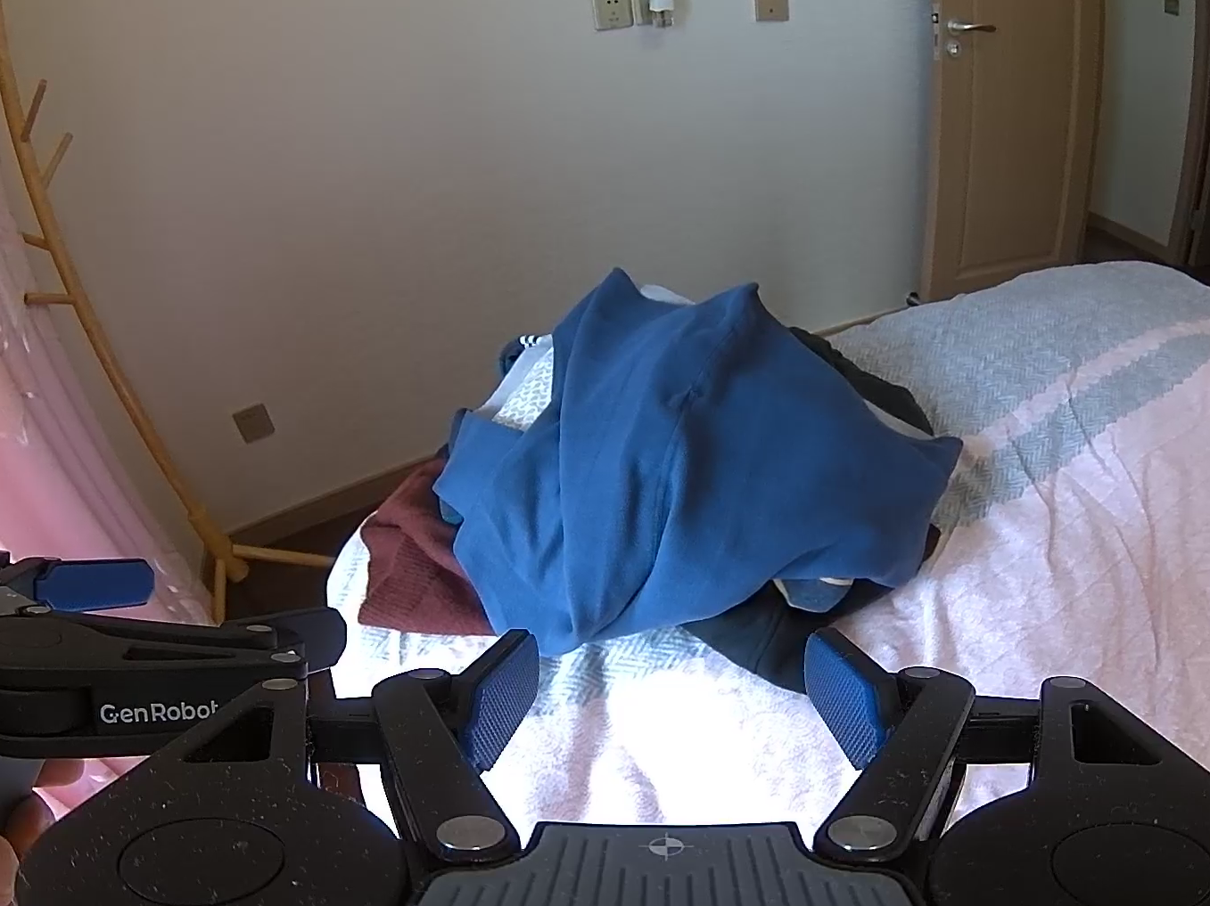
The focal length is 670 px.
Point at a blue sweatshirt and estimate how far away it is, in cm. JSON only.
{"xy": [686, 471], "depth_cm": 46.9}
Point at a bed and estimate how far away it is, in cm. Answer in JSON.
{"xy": [1158, 507], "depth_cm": 61.8}
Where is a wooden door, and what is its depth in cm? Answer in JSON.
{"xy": [998, 133], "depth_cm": 166.9}
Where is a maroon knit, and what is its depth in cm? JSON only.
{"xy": [409, 560], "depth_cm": 59.4}
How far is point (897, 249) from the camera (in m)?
1.89
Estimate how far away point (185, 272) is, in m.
1.13
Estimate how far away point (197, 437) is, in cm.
134.0
